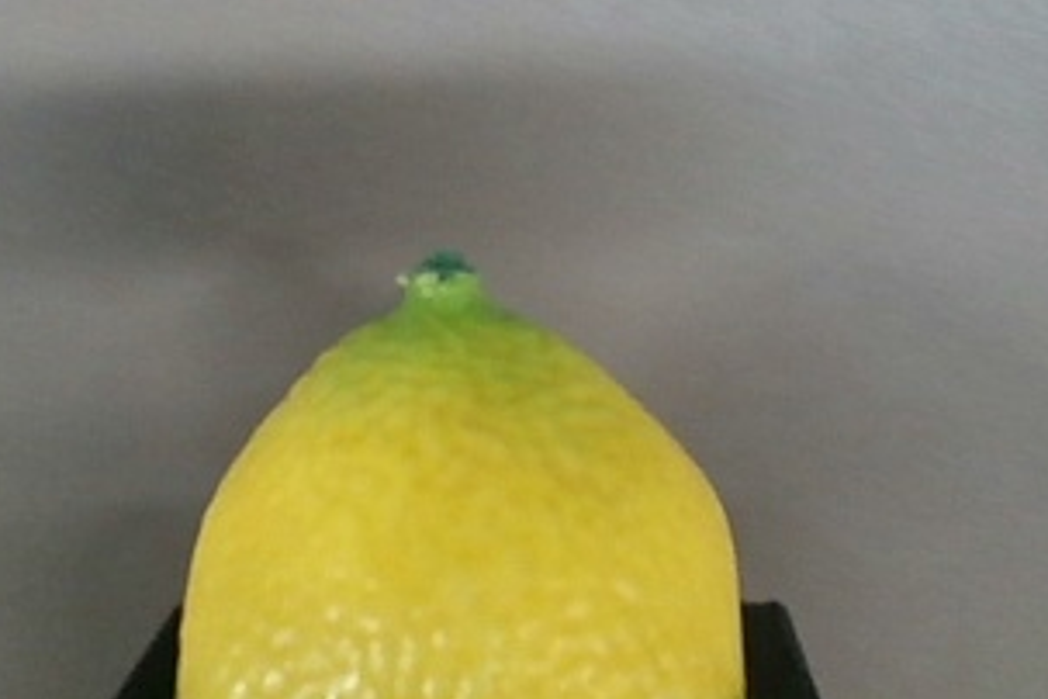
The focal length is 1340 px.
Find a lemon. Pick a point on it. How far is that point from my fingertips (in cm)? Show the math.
Where the fingertips would meet: pixel (479, 655), depth: about 16.4 cm
Lemon: pixel (465, 662), depth: about 11.2 cm
Ahead = object depth - fingertip depth = 11.2 - 16.4 = -5.2 cm
Right of the fingertips: about 0.2 cm
Down from the fingertips: about -1.8 cm
Distance = sqrt(ahead^2 + right^2 + down^2) = sqrt((-5.2)^2 + 0.2^2 + (-1.8)^2) = 5.5 cm
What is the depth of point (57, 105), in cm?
21.1
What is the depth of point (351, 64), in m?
0.209
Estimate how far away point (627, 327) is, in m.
0.212
